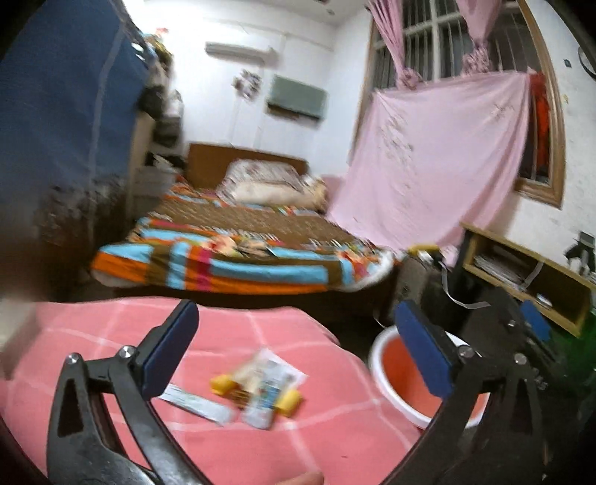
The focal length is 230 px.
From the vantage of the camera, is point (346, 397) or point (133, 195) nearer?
point (346, 397)

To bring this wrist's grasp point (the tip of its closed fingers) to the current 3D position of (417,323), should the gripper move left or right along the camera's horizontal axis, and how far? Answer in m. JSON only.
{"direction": "right", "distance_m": 0.054}

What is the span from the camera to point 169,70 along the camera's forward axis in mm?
1824

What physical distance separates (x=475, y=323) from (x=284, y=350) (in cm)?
107.6

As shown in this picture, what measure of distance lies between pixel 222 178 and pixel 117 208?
1254 millimetres

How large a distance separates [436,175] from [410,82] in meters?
0.78

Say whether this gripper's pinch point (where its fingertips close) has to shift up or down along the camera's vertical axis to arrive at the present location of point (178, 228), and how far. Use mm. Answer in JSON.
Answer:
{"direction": "up", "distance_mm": 77}

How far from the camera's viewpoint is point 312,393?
198 mm

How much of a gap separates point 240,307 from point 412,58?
2045mm

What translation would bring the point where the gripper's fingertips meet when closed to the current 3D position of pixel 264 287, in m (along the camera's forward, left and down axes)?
(0.572, 0.091, 0.119)

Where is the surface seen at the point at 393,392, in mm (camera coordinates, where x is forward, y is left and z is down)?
(242, -137, 214)

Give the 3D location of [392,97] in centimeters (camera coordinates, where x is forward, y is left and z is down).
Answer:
(145.0, -78.3, -111.8)

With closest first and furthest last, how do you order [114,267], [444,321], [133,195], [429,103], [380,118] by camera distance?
1. [114,267]
2. [444,321]
3. [429,103]
4. [380,118]
5. [133,195]

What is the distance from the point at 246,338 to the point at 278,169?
207.9cm

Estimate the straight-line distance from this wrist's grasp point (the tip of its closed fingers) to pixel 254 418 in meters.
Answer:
0.13

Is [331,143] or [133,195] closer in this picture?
[133,195]

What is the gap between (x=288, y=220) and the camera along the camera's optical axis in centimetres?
167.8

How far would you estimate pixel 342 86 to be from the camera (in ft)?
7.00

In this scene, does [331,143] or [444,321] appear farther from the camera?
[331,143]

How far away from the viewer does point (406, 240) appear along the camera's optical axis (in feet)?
4.24

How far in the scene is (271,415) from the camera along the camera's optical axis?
164 millimetres

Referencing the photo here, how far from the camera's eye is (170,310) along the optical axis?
28.8 centimetres

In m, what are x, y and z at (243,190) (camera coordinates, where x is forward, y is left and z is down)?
(2.002, 0.458, -0.428)

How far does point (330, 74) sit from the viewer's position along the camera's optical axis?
2369 mm

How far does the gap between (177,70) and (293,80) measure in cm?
140.8

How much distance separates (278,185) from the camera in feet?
6.94

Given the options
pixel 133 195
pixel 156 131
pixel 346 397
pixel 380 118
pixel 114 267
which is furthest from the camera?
pixel 156 131
